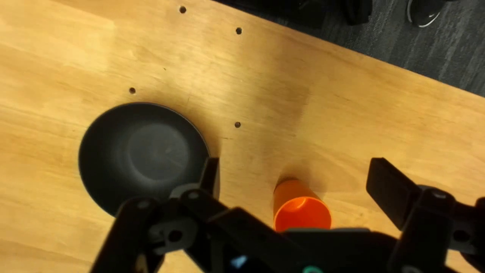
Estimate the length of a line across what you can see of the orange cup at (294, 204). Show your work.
Physical size ≈ 6.9 cm
Opposite edges: (273, 206), (324, 203)
Apparent size = √((324 - 273)² + (206 - 203)²) = 51 px
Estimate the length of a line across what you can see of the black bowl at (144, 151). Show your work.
Physical size ≈ 17.3 cm
Opposite edges: (80, 172), (200, 134)
Apparent size = √((200 - 80)² + (172 - 134)²) = 126 px
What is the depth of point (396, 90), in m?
0.41
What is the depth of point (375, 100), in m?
0.41
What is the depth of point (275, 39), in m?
0.39
